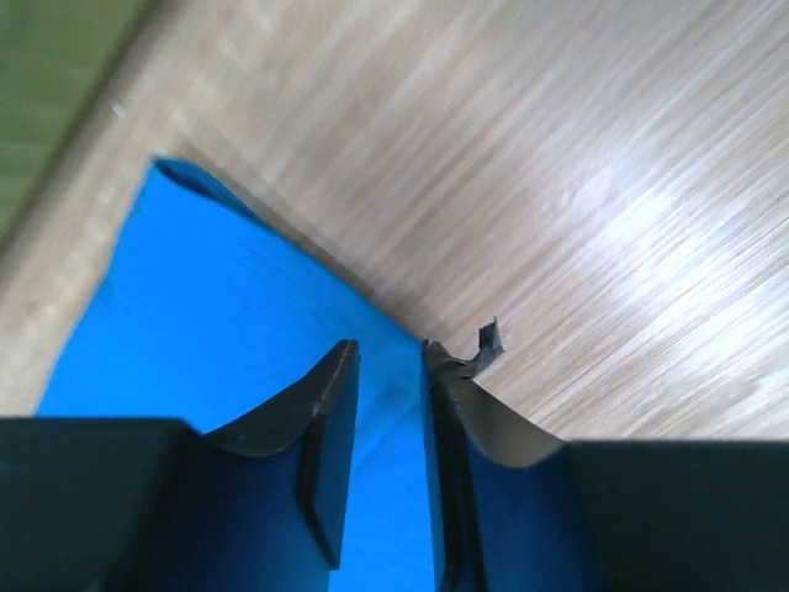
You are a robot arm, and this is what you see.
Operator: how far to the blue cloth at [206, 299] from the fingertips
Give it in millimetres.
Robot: Estimated at 93 mm.
